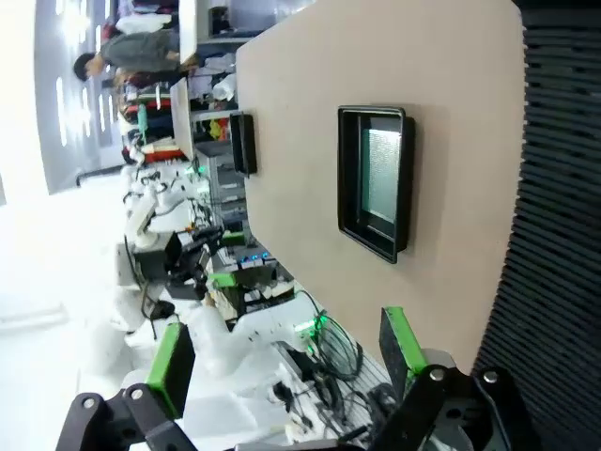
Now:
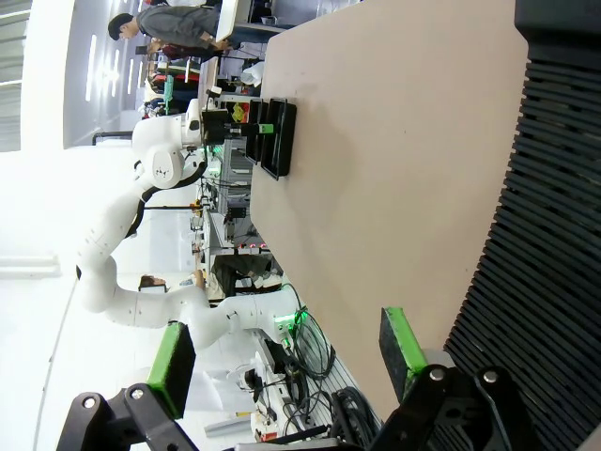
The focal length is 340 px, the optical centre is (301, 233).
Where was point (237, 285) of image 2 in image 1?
[246, 299]
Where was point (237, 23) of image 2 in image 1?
[199, 42]
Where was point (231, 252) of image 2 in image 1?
[235, 268]
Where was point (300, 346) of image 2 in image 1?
[324, 350]
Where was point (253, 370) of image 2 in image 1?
[280, 382]
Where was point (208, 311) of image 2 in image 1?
[228, 335]
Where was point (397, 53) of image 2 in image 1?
[379, 40]
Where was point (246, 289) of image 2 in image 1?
[256, 302]
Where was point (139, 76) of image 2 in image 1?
[110, 111]
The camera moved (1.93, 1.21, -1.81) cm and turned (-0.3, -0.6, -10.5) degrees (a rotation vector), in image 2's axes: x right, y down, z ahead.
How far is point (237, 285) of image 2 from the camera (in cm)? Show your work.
Same point in image 1: (246, 299)
Lens distortion: small
With the camera's turn undone = (246, 299) rotated by (0.3, 0.6, 10.5) degrees = (239, 286)
Shift in x = 239 - 237 = 2 px, too small to triangulate
Estimated depth ≈ 351.0 cm
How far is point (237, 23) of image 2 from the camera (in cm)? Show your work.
Same point in image 1: (199, 42)
Lens distortion: too large to triangulate
Estimated depth ≈ 161.1 cm
